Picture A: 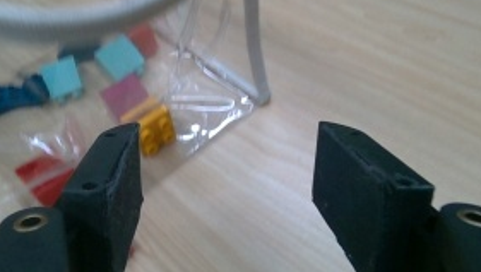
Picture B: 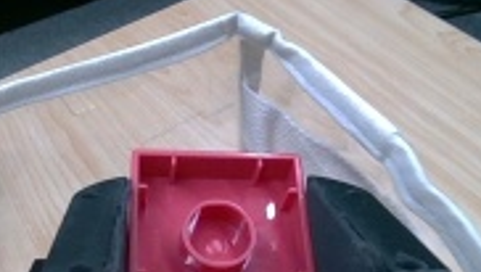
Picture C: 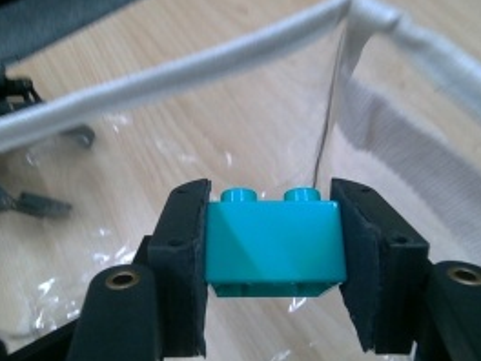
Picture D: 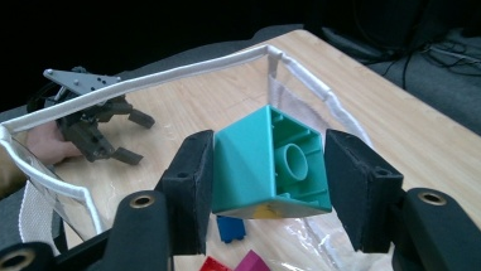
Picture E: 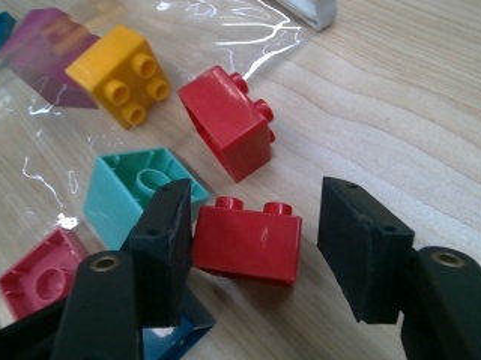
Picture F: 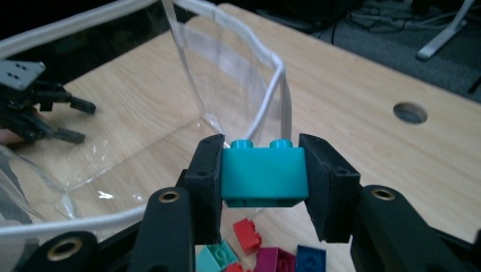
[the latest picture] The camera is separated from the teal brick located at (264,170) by 0.091 metres.
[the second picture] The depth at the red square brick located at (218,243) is 0.101 metres.
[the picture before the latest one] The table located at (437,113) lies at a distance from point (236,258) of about 0.106 metres.
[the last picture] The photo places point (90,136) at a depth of 0.422 metres.
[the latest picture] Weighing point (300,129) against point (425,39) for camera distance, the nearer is point (300,129).
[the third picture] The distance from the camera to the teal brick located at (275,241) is 0.090 metres.
